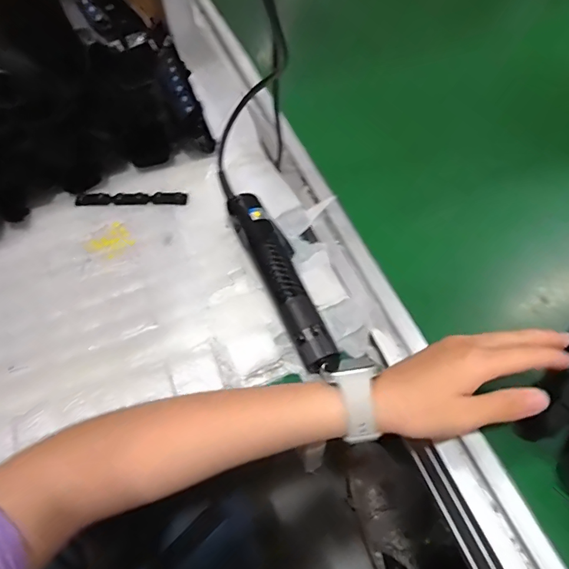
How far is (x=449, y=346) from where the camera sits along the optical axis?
1.101 ft

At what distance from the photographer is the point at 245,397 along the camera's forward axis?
1.096 feet

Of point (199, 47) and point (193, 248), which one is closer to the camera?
point (193, 248)

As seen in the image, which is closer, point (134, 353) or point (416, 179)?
point (134, 353)

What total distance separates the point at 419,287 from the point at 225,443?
487 mm

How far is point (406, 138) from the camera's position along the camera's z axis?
64.5 centimetres

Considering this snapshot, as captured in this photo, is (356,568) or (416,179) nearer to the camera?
(416,179)

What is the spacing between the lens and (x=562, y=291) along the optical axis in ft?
2.199

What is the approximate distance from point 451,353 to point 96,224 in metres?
0.385

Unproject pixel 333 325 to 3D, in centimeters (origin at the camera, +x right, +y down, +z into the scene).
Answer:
(4.6, 3.8, 43.0)

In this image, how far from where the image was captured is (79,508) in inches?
11.46

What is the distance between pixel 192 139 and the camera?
541 mm

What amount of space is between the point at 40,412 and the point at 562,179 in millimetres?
698

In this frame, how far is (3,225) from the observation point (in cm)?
49.6

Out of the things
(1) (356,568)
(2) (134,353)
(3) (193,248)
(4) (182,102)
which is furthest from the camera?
(1) (356,568)

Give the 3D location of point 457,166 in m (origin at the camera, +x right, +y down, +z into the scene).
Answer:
(0.251, -0.171, 0.665)

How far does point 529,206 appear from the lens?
2.190 ft

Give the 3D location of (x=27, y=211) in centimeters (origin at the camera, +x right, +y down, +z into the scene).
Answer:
(-28.5, -8.1, 51.1)

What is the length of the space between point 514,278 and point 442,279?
0.104 meters

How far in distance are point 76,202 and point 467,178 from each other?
1.727 feet

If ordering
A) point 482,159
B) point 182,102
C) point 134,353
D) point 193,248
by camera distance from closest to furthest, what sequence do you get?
point 134,353 < point 193,248 < point 182,102 < point 482,159

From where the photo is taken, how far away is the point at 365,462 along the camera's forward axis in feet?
2.936

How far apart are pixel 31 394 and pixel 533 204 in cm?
67.3
